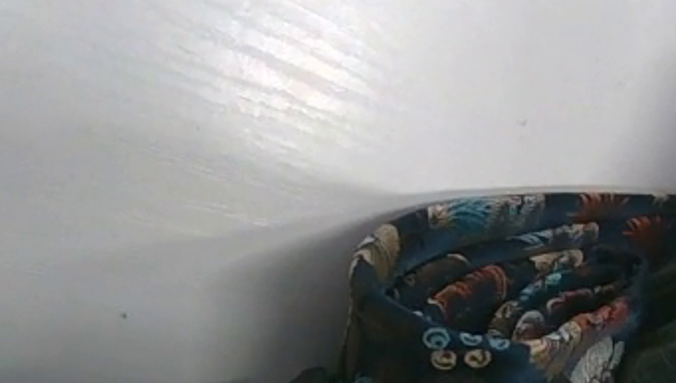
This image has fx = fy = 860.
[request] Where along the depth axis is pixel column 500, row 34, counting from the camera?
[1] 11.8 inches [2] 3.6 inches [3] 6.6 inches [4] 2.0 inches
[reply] 3
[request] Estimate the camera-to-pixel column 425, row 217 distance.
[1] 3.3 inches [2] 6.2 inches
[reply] 2
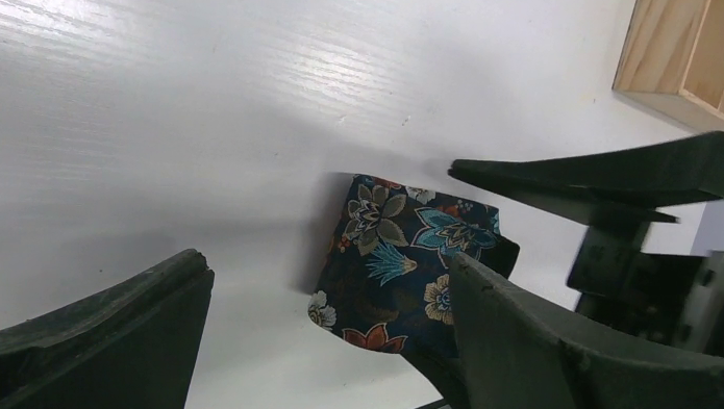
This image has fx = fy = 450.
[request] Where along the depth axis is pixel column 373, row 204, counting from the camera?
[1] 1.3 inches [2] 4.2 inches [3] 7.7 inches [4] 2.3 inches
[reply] 3
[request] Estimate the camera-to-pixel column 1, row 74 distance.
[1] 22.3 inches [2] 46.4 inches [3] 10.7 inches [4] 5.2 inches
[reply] 4
